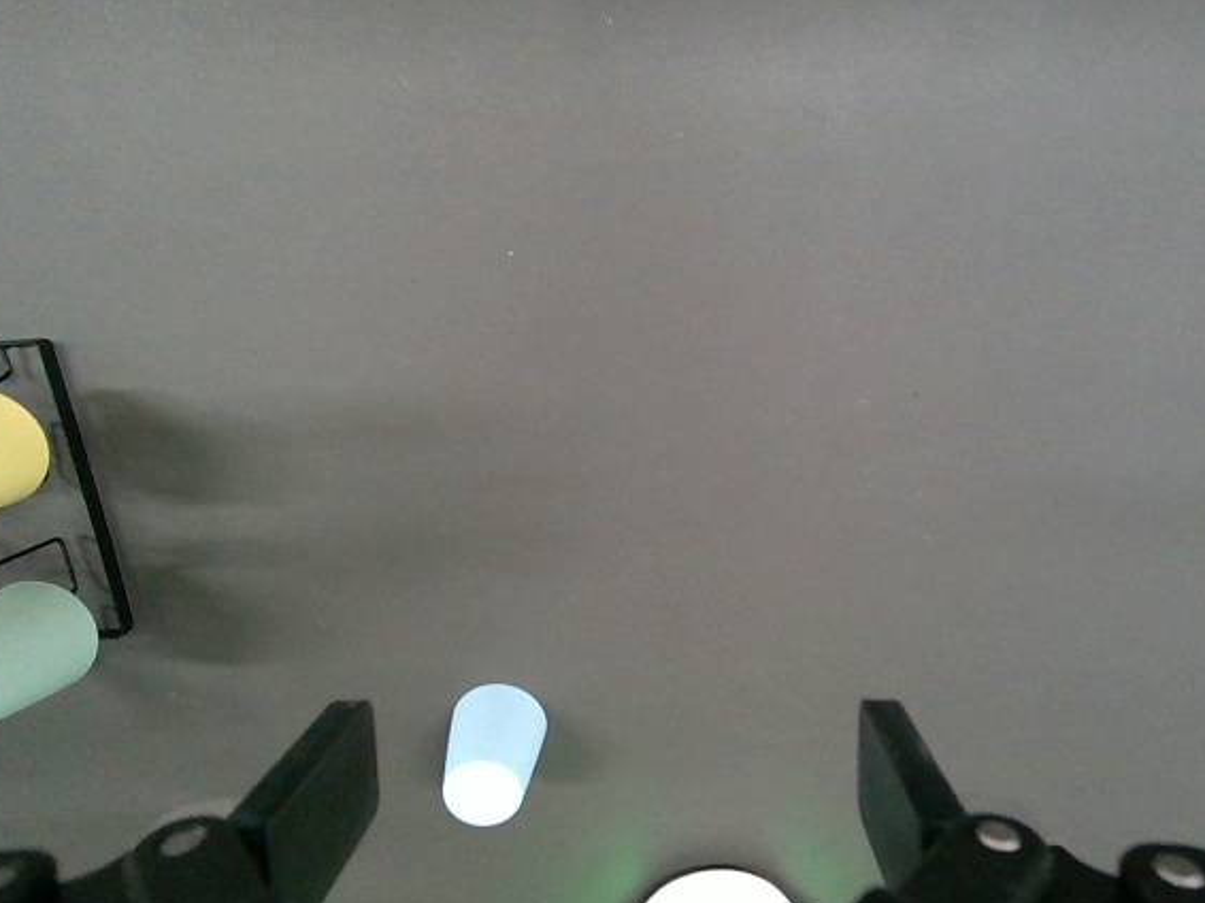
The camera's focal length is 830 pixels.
Depth of the mint cup at (22,648) from the viewer? I need it in centimetres. Tell me briefly.

Looks like 49.1 centimetres.

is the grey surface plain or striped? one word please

plain

Out of the blue cup at (494,752) and the yellow cup at (1,456), which is closer in? Tell me briefly.

The yellow cup, it seems.

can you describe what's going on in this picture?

a camera looks down at a mostly empty grey surface, with two dark gripper fingers poking in at the bottom. a light blue cylindrical object sits between them, and a bright white rounded shape is cut off at the bottom edge. on the left there's part of a black wire rack with a yellow and a mint green cup-like object.

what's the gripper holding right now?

nothing, it's open and empty

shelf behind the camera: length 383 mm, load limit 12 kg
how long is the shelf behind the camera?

the shelf is 383 mm long.

Please work out how wide the blue cup at (494,752) is. I need it in centimetres. Tell me briefly.

Probably around 6.6 centimetres.

